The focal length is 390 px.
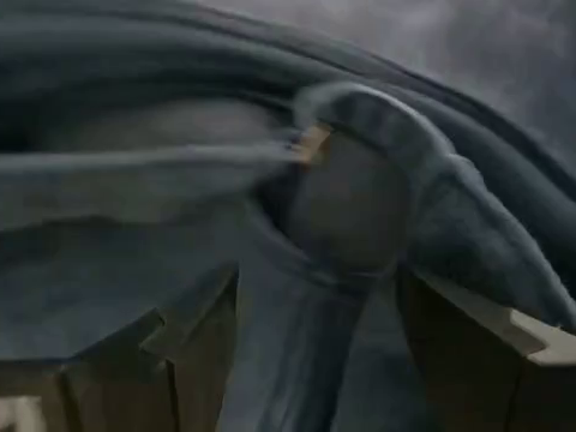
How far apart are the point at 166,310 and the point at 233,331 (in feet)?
0.08

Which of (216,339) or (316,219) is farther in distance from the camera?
(316,219)

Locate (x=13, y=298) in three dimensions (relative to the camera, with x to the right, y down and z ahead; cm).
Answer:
(-9.2, 2.8, 13.0)

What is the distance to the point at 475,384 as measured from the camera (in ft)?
0.23

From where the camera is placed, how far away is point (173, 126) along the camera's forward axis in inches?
4.83

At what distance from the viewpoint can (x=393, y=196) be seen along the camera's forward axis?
0.353ft

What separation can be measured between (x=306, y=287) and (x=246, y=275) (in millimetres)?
19

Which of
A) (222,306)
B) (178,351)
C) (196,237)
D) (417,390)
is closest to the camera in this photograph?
(178,351)

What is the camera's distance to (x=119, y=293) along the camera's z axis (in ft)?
0.42

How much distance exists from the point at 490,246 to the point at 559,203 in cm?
2.1

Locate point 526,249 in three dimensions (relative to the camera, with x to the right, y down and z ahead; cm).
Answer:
(5.2, 0.7, 8.4)

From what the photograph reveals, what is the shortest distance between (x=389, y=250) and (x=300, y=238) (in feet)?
0.09

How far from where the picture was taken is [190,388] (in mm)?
67

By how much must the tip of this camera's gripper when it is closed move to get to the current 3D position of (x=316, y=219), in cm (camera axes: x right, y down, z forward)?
(-0.3, -1.8, 0.5)

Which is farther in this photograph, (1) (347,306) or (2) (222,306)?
(1) (347,306)

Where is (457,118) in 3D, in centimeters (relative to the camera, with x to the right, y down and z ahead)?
(4.4, -2.5, 10.0)

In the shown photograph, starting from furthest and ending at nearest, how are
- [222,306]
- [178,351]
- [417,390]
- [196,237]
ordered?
1. [196,237]
2. [417,390]
3. [222,306]
4. [178,351]

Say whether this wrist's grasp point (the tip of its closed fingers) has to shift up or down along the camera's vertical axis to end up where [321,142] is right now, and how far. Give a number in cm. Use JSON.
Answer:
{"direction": "up", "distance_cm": 3.9}

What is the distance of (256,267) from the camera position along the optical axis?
12.1 centimetres

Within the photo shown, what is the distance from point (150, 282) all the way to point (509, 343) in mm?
103

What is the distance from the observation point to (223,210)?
0.401ft

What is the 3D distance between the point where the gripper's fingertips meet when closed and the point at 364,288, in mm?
14

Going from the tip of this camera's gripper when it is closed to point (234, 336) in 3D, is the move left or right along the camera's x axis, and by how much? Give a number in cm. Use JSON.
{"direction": "left", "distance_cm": 2.4}

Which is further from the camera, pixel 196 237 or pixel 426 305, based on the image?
pixel 196 237

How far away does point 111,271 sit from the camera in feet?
0.42

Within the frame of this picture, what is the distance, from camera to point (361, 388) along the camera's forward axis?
110 millimetres

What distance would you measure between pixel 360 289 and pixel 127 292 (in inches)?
2.96
